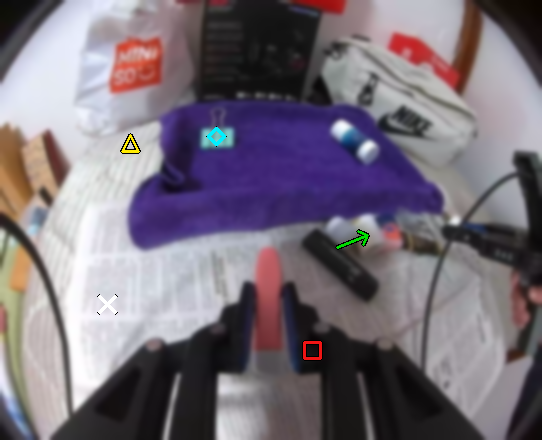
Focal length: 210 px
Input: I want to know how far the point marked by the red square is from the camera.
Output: ~66 mm
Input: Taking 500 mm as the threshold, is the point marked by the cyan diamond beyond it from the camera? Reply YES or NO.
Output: NO
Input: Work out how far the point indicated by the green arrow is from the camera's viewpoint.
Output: ~171 mm
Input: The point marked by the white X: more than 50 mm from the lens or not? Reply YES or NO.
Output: YES
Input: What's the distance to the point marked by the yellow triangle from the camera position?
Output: ~253 mm
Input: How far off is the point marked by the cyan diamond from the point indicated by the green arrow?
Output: ~210 mm
